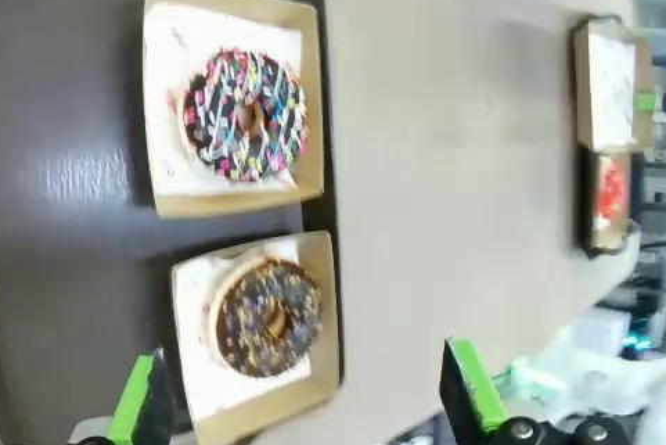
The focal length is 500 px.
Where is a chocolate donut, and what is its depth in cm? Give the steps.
Location: (244, 112)
Endpoints: (196, 75), (294, 159)
Span in pixels = sqrt((294 - 196)^2 + (159 - 75)^2) = 129 px
Real span ≈ 9.0 cm
Distance = focal length * real span / span in pixels = 500 * 9.0 / 129 = 34.9 cm
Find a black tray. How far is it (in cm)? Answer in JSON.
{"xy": [63, 254], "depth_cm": 30.0}
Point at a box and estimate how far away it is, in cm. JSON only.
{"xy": [219, 427], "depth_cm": 34.2}
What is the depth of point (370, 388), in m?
0.480
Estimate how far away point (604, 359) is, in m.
0.866
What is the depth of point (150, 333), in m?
0.340
